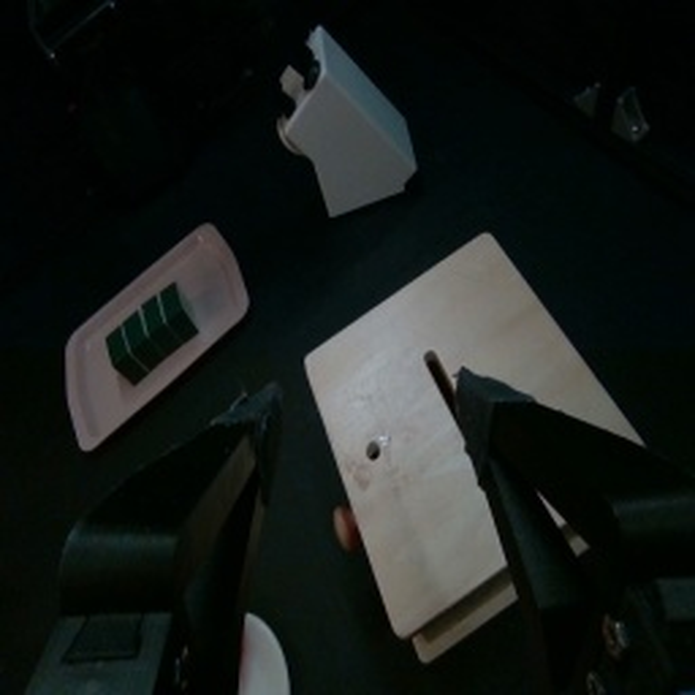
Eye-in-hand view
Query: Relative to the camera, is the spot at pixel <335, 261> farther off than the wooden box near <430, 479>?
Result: Yes.
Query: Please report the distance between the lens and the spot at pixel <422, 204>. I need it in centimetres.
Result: Approx. 47.6 centimetres.
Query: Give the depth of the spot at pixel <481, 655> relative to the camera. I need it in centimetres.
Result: Approx. 28.0 centimetres.
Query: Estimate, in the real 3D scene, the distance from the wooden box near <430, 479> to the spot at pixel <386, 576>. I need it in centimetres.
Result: Approx. 4.7 centimetres.
